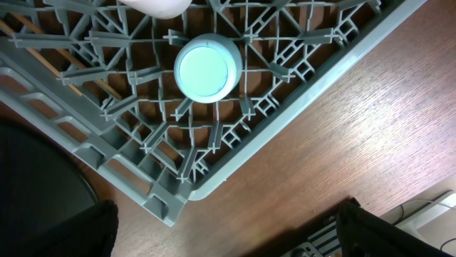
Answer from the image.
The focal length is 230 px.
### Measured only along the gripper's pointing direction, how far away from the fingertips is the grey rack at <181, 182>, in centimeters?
20.6 centimeters.

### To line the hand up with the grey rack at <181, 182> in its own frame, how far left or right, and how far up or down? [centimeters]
6.7 centimeters to the left; 14.5 centimeters down.

